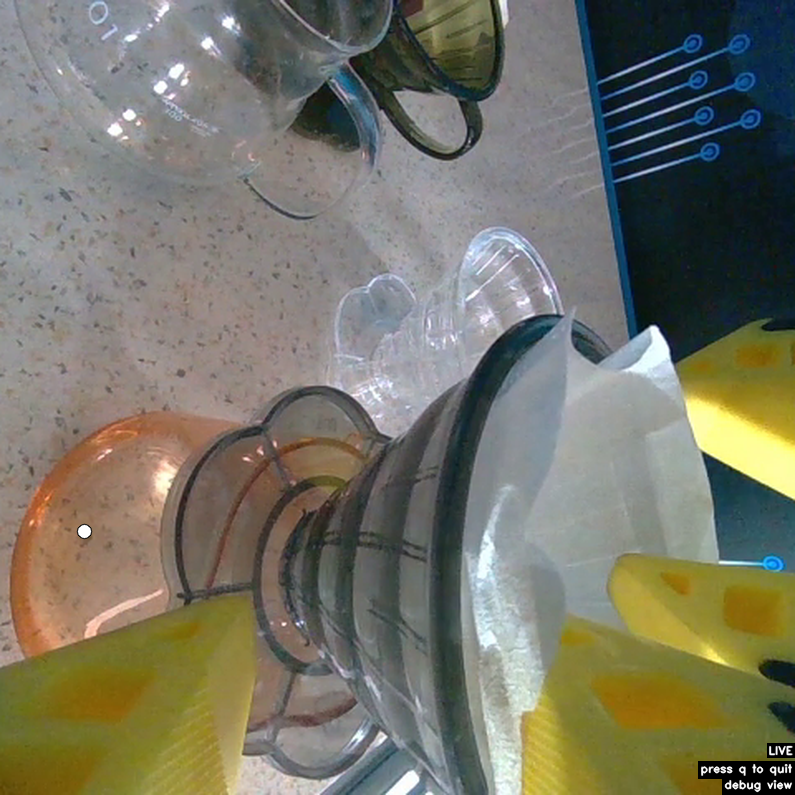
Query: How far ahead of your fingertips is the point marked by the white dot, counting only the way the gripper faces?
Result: Close to 101 mm.
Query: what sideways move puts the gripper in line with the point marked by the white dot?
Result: Should be 96 mm to the left.
